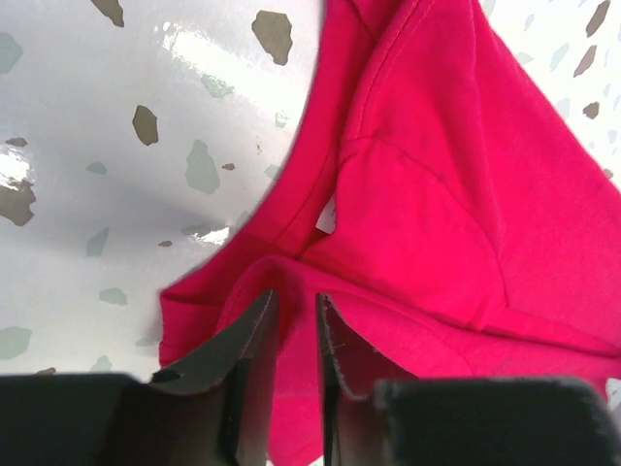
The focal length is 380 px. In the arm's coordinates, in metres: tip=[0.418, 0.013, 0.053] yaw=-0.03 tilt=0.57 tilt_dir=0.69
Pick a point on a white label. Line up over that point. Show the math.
White label: at (326, 223)
Going straight down, the gripper lands at: (265, 257)
Offset right in the picture ≈ 0.034 m
Offset up in the picture ≈ 0.009 m
Picture right, in the arm's axes = (cos(yaw), sin(yaw)) = (cos(-0.03), sin(-0.03)) = (1.000, -0.030)
Picture up, in the arm's axes = (-sin(yaw), cos(yaw)) = (0.030, 1.000)
Move = offset right × picture right + offset up × picture up = 0.034 × (1.000, -0.030) + 0.009 × (0.030, 1.000) = (0.034, 0.008) m
New position = tip + move = (0.418, 0.013) + (0.034, 0.008) = (0.452, 0.021) m
Distance to move = √(0.034² + 0.008²) = 0.035 m
Lined up already (within 0.02 m)? 0.035 ≥ 0.02, so no
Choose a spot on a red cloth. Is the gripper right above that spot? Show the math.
Red cloth: at (471, 257)
Going straight down, the gripper lands at: (265, 257)
Offset right in the picture ≈ 0.145 m
Offset up in the picture ≈ -0.039 m
Picture right, in the arm's axes = (cos(yaw), sin(yaw)) = (cos(-0.03), sin(-0.03)) = (1.000, -0.030)
Picture up, in the arm's axes = (-sin(yaw), cos(yaw)) = (0.030, 1.000)
Move = offset right × picture right + offset up × picture up = 0.145 × (1.000, -0.030) + (-0.039) × (0.030, 1.000) = (0.144, -0.043) m
New position = tip + move = (0.418, 0.013) + (0.144, -0.043) = (0.562, -0.030) m
Distance to move = √(0.144² + (-0.043)²) = 0.150 m
Lined up (within 0.02 m)? 0.150 ≥ 0.02, so no
